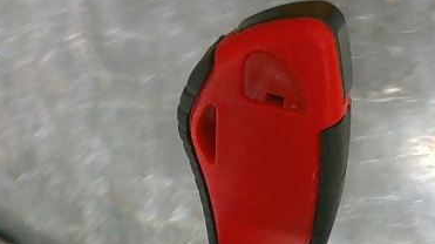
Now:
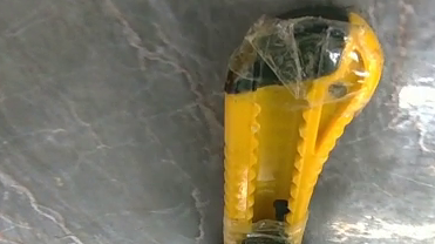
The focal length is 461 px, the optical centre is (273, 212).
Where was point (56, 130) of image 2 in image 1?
out of view
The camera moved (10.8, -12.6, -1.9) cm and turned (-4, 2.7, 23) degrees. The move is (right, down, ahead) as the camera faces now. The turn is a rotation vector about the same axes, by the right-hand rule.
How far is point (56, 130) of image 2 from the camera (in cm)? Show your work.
Same point in image 1: out of view, so can't triangulate
Estimated depth ≈ 12.7 cm
